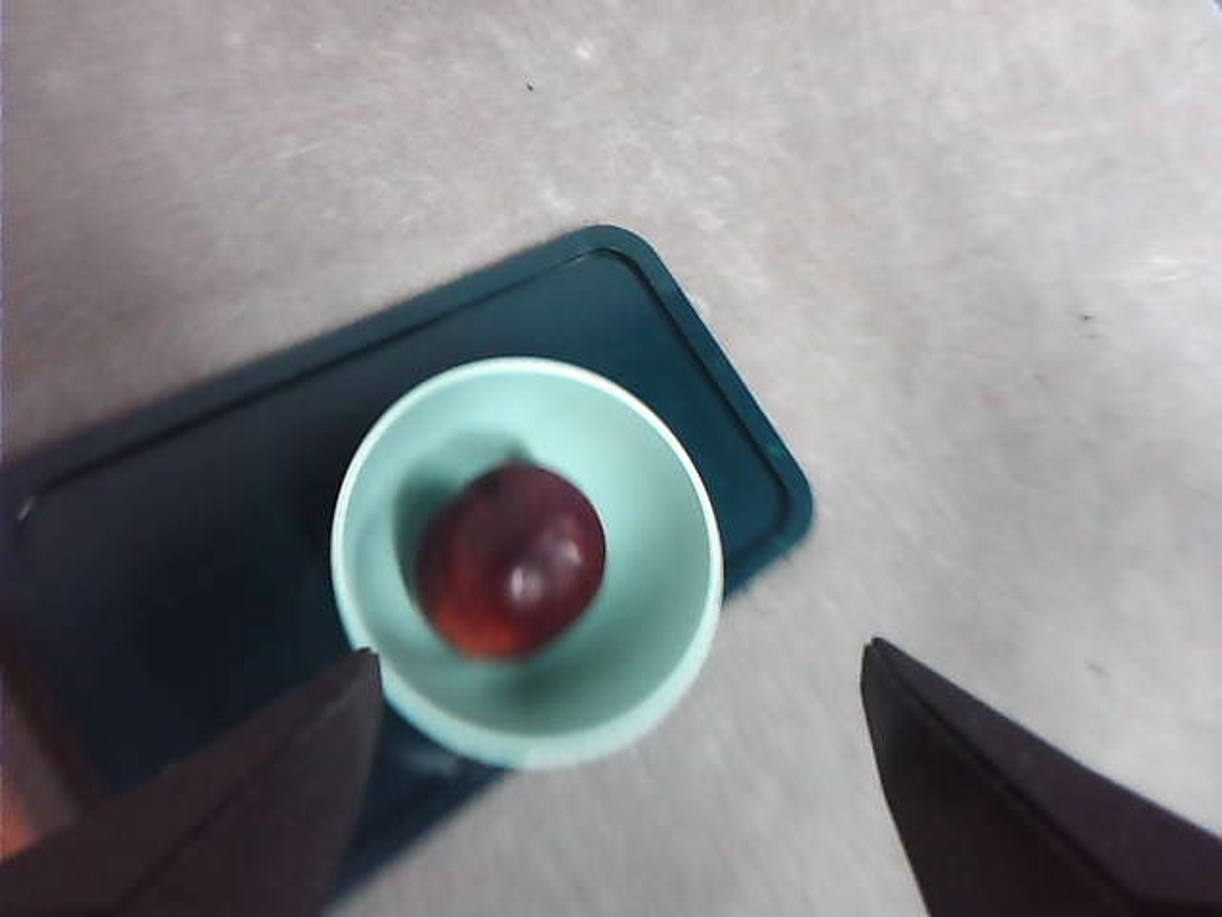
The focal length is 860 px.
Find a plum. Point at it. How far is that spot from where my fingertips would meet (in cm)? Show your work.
Where the fingertips would meet: pixel (632, 668), depth ~ 12.3 cm
Plum: pixel (512, 558), depth ~ 26.4 cm
Forward = object depth - fingertip depth = 26.4 - 12.3 = 14.1 cm
Right of the fingertips ~ -3.5 cm
Down from the fingertips ~ 0.1 cm
Distance = sqrt(forward**2 + right**2 + down**2) = sqrt(14.1**2 + (-3.5)**2 + 0.1**2) = 14.5 cm
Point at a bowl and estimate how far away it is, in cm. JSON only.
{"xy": [650, 640], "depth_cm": 28.8}
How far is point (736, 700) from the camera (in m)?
0.337
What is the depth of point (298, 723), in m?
0.098
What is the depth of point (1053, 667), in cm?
39.7
